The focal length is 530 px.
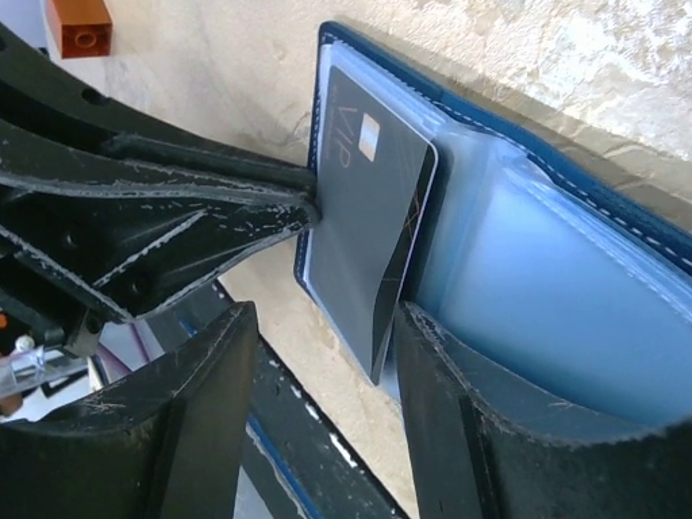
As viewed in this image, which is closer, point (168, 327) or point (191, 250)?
point (191, 250)

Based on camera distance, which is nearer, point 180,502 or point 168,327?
point 180,502

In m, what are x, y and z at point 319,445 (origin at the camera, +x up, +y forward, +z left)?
(-0.085, 0.244, 0.012)

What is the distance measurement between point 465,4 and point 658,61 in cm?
4.6

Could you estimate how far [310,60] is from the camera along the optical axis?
175 mm

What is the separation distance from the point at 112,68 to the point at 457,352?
1.154ft

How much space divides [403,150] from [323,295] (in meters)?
0.076

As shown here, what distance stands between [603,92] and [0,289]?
6.98 inches

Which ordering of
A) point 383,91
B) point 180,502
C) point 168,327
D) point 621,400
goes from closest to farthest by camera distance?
point 180,502 → point 621,400 → point 383,91 → point 168,327

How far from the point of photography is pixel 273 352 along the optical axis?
0.267 m

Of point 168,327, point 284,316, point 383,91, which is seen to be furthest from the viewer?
point 168,327

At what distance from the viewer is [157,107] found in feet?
1.014

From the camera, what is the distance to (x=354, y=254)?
16.3 cm

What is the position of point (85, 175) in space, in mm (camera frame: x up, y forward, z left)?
(25, 151, 76)

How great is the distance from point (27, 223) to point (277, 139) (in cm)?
9.3

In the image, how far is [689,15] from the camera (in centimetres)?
8.8

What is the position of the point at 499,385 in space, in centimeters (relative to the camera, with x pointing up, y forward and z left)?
(-2.1, 8.8, -2.5)

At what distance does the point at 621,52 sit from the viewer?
9.8cm

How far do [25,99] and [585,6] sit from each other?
0.505ft

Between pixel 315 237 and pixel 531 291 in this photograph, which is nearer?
pixel 531 291

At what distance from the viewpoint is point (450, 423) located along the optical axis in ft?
0.274

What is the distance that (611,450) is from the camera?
0.044 m

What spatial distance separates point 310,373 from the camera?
0.782ft
